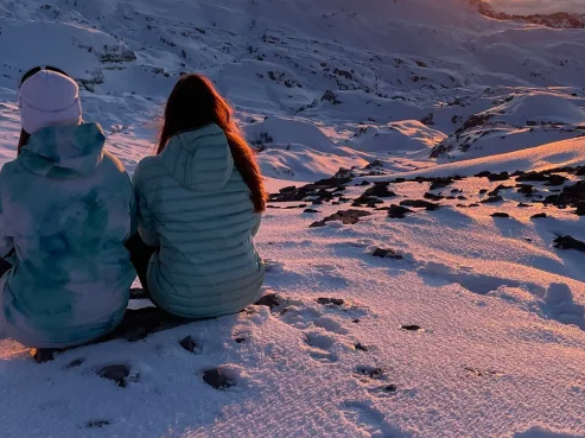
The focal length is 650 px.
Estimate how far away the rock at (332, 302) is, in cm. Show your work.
Opposite edges: (316, 300), (344, 303)
Real size ≈ 17.8 cm
Apparent size = √((344 - 316)² + (303 - 300)²) = 28 px
Distance = focal length × real size / apparent size = 650 × 17.8 / 28 = 413.2 cm
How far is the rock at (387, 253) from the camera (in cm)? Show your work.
Opposite edges: (372, 251), (403, 255)
Real size ≈ 25.6 cm
Apparent size = √((403 - 372)² + (255 - 251)²) = 31 px
Distance = focal length × real size / apparent size = 650 × 25.6 / 31 = 536.8 cm
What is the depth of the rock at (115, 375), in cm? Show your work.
Opposite edges: (97, 372), (130, 372)
Real size ≈ 15.8 cm
Apparent size = 130 - 97 = 33 px
Distance = focal length × real size / apparent size = 650 × 15.8 / 33 = 311.2 cm
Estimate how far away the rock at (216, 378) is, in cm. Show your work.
Opposite edges: (202, 380), (234, 380)
Real size ≈ 15.0 cm
Apparent size = 234 - 202 = 32 px
Distance = focal length × real size / apparent size = 650 × 15.0 / 32 = 304.7 cm
